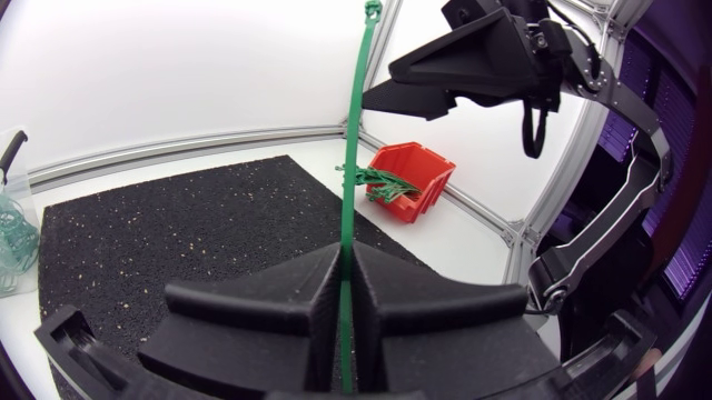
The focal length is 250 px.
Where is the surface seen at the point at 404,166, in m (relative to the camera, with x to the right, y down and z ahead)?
(0.166, -0.043, 0.700)

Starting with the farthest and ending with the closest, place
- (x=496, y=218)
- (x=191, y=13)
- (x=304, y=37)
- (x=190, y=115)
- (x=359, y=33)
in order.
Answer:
(x=359, y=33)
(x=496, y=218)
(x=304, y=37)
(x=190, y=115)
(x=191, y=13)

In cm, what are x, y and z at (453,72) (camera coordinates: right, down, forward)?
(6.0, -6.1, 12.3)

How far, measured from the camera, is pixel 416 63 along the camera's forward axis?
0.426 ft

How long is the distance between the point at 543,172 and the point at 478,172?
0.209 m

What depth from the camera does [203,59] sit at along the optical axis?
0.448 metres

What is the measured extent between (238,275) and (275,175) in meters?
0.280

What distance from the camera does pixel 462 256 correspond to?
50.8 cm

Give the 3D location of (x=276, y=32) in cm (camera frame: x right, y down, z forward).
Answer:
(-17.5, -37.7, 54.4)

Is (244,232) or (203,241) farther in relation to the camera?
(244,232)

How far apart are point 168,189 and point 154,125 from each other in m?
0.185

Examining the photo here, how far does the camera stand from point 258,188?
18.89 inches

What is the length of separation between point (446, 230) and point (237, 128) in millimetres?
603

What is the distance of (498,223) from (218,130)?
32.74 inches

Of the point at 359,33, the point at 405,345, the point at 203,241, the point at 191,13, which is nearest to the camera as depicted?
the point at 405,345

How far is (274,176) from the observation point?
1.760ft

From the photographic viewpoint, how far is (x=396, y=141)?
86.5 cm

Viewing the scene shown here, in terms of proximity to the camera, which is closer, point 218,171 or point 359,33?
point 218,171

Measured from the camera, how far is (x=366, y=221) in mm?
498

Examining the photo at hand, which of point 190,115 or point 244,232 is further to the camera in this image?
point 190,115

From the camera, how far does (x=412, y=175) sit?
70.3cm

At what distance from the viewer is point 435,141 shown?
30.37 inches
